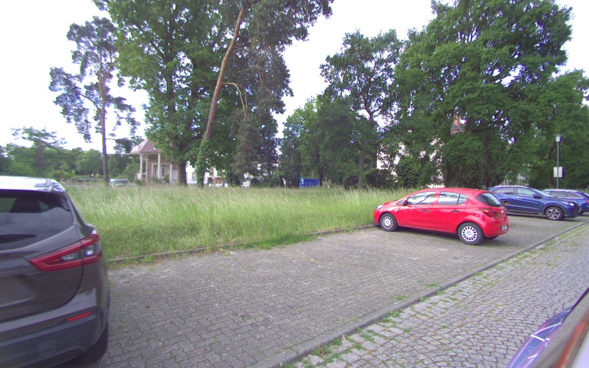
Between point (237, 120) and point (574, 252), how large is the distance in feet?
67.7

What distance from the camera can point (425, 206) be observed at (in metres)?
9.44

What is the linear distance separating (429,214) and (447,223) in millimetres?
544

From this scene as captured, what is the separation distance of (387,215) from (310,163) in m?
46.9

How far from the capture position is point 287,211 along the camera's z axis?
32.8 ft

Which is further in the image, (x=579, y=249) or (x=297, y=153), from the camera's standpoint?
(x=297, y=153)

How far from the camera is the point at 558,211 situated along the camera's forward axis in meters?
15.1

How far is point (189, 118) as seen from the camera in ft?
94.0

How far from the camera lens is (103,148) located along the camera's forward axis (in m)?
38.2

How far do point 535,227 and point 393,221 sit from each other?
19.4 feet

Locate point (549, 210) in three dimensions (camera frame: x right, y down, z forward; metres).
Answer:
(12.47, 1.26, 15.42)

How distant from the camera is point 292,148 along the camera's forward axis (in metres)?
57.2

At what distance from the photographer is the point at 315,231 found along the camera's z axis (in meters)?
9.12

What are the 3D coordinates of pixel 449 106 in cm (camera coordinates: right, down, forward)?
(1785, -862, 3593)

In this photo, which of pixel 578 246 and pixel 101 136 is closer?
pixel 578 246

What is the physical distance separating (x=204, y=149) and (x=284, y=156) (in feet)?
102

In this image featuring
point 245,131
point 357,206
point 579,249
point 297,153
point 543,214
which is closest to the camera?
point 579,249

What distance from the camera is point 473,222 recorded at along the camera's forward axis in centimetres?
848

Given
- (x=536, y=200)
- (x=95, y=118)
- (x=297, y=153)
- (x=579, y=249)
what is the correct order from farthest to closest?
(x=297, y=153), (x=95, y=118), (x=536, y=200), (x=579, y=249)

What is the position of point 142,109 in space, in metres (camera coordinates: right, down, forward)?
(-14.06, -6.63, 28.44)

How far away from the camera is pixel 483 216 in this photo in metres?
8.27

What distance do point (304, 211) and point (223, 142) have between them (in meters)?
19.6

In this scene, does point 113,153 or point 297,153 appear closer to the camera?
point 113,153
